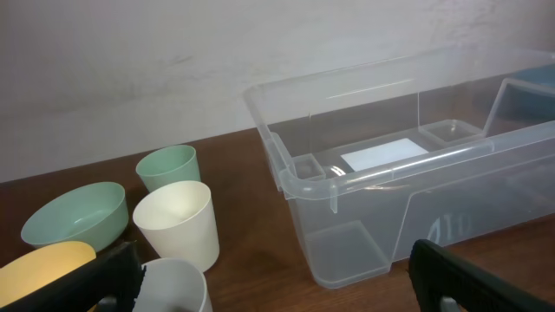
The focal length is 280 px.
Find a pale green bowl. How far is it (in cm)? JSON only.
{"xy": [85, 217], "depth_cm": 41.5}
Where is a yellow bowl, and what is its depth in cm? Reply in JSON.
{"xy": [48, 263], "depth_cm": 30.3}
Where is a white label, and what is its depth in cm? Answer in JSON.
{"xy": [400, 150], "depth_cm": 45.5}
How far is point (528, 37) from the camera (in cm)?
66.8
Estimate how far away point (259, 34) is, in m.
0.54
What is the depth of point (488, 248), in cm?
28.5
